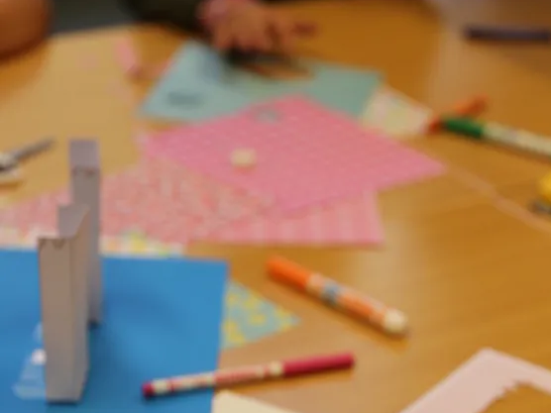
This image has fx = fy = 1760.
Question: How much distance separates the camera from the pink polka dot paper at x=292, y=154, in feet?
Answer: approximately 4.8 ft

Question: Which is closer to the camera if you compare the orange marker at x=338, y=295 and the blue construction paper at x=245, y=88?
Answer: the orange marker

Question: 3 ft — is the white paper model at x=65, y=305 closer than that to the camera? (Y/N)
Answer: N

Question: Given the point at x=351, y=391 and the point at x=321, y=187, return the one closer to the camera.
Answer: the point at x=351, y=391

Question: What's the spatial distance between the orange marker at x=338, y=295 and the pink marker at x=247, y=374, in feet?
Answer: approximately 0.4 ft

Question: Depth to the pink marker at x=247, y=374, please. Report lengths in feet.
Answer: approximately 3.8 ft

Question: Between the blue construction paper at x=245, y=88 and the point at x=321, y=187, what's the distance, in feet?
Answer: approximately 0.8 ft

